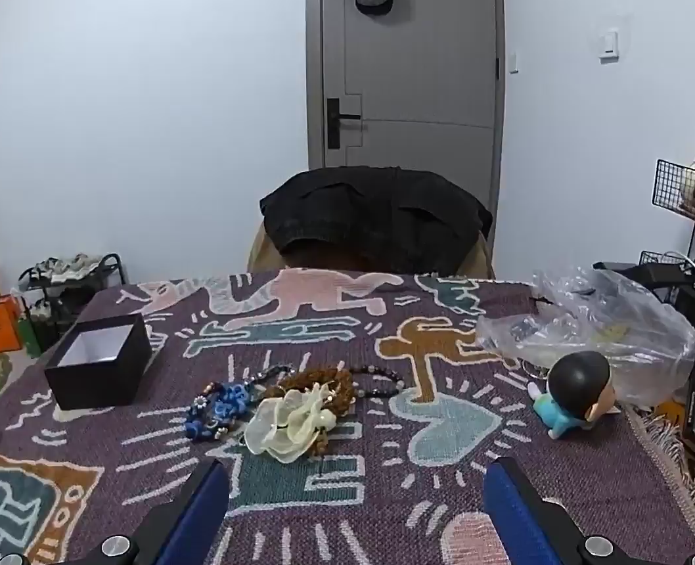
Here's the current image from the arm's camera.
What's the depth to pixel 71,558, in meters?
0.21
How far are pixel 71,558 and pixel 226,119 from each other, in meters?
1.83
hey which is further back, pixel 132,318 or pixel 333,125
pixel 333,125
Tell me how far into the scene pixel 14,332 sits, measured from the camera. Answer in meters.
1.91
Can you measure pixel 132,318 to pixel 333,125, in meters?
1.49
